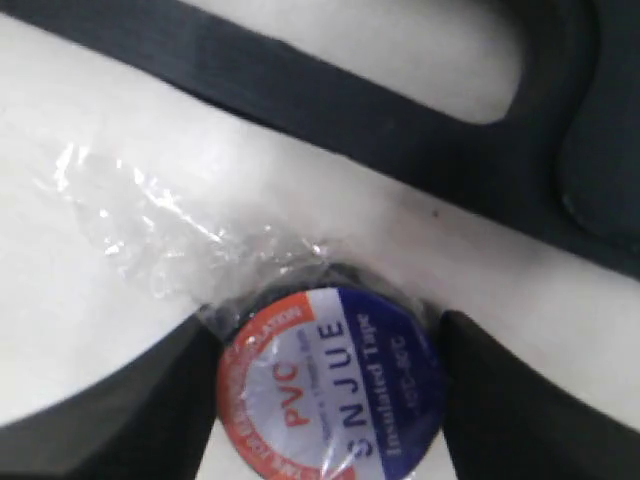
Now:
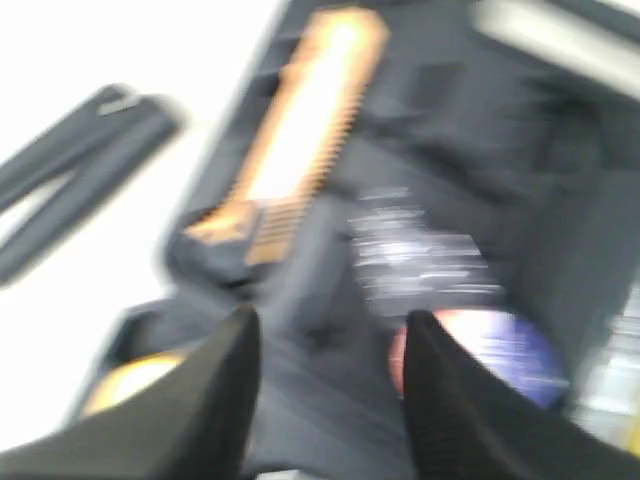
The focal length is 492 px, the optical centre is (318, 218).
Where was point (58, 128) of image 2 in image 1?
out of view
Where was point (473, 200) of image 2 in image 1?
out of view
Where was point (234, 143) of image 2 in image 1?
out of view
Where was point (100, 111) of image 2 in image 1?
out of view
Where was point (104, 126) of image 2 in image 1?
out of view
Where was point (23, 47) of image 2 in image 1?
out of view
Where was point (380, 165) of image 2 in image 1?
out of view
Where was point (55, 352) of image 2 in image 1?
out of view
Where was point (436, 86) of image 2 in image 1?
out of view
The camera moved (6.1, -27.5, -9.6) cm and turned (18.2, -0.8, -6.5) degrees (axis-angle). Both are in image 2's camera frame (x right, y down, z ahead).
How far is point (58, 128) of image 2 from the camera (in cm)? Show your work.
Same point in image 1: out of view, so can't triangulate
Estimated depth ~ 25.2 cm
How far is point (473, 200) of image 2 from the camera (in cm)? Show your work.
Same point in image 1: out of view, so can't triangulate
Estimated depth ~ 22.6 cm
